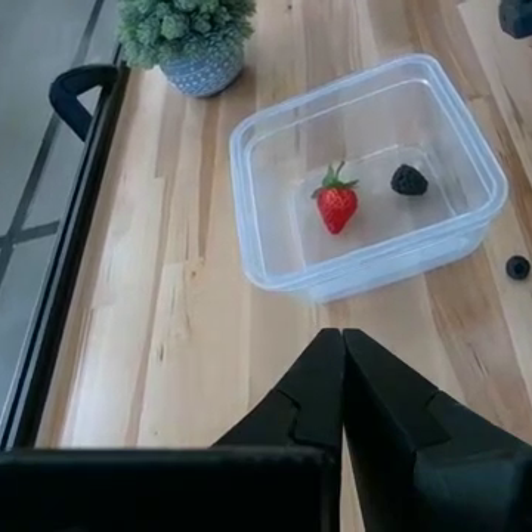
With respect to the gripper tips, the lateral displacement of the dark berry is 6.7 cm to the right.
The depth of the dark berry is 36.0 cm.
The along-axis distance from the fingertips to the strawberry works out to 25.6 cm.
